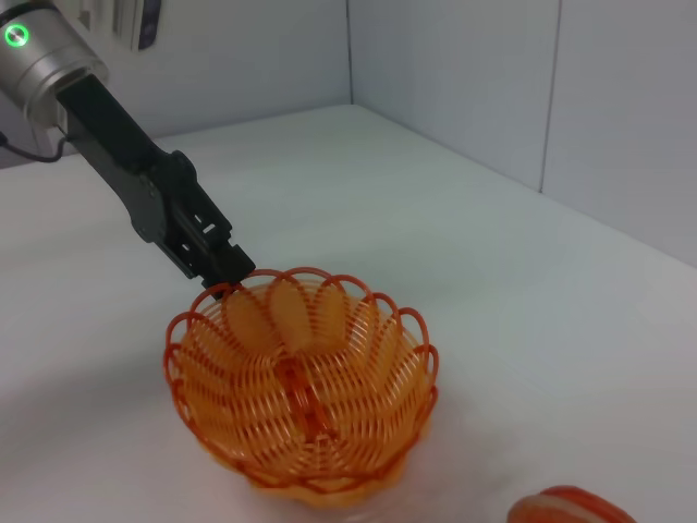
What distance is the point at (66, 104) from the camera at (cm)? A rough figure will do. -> approx. 34 centimeters
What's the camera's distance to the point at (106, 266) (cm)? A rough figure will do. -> approx. 55 centimeters
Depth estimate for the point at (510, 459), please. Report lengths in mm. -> approx. 339 millimeters
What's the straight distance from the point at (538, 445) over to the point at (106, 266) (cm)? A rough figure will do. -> approx. 37 centimeters
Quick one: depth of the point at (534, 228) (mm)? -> approx. 564 millimeters
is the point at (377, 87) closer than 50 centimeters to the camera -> no
